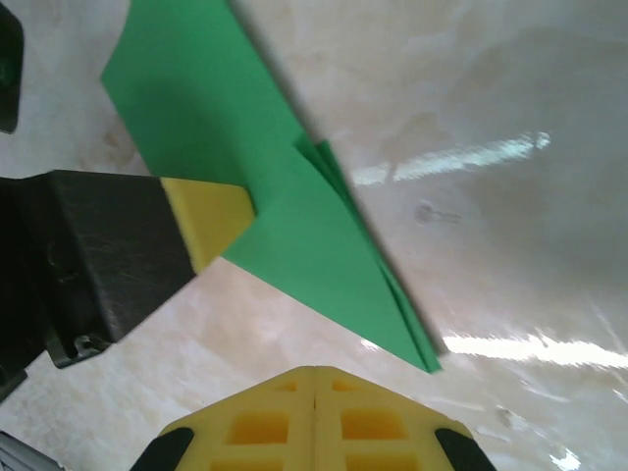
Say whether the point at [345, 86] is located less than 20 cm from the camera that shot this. Yes
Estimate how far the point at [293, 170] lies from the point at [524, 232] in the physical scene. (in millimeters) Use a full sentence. The point at [524, 232] and the point at [293, 170] are 80 mm apart.
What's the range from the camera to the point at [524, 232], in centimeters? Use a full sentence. From where the picture was taken, the point at [524, 232] is about 11 cm away.
